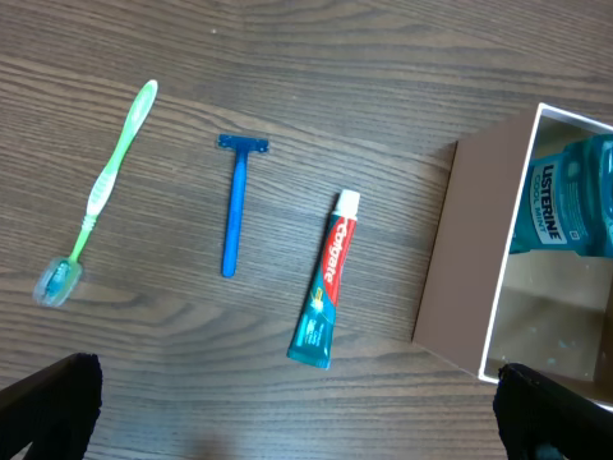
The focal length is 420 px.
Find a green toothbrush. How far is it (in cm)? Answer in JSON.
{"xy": [55, 286], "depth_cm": 29.8}
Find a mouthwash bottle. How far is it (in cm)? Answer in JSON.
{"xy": [597, 192], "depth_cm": 24.2}
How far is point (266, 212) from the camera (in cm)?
34.4
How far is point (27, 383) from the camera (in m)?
0.074
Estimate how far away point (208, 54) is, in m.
0.342
